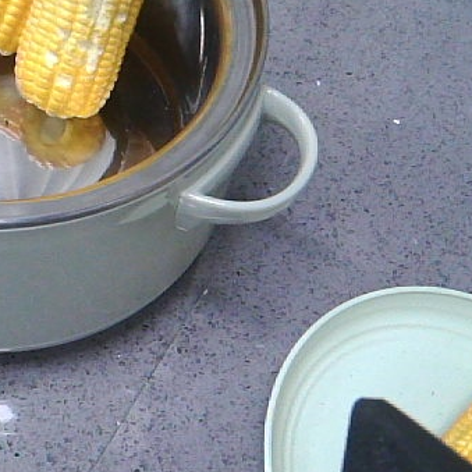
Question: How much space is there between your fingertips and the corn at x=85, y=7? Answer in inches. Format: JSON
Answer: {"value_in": 9.6}

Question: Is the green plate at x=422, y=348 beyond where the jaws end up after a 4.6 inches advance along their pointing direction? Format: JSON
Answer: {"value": true}

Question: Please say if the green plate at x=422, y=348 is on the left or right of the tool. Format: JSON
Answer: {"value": "right"}

